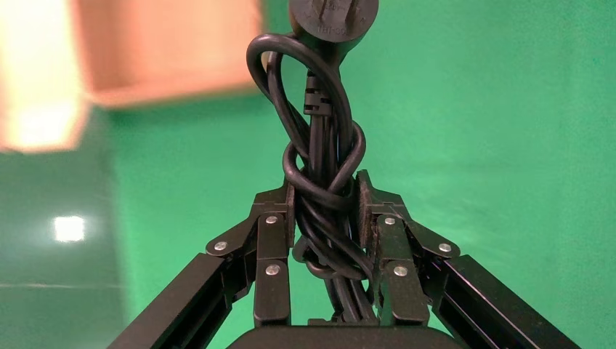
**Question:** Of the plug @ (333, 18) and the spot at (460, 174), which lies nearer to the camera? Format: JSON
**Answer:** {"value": "plug @ (333, 18)"}

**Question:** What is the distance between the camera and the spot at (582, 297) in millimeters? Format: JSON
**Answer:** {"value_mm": 313}

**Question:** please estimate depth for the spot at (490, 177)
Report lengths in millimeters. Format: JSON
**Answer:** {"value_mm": 310}

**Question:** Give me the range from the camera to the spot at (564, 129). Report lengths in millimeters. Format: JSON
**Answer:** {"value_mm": 296}

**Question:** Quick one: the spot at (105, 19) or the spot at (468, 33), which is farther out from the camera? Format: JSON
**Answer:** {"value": "spot at (105, 19)"}

